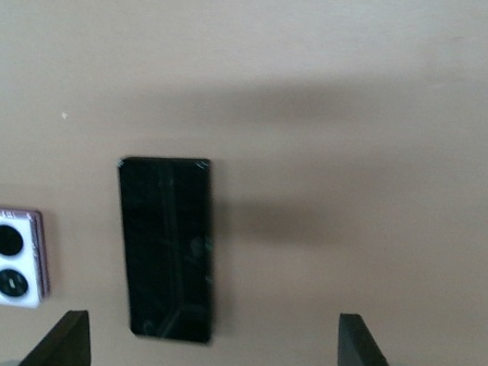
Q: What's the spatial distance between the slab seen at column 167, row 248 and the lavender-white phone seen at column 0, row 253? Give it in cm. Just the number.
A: 14.6
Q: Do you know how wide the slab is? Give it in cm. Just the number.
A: 7.2
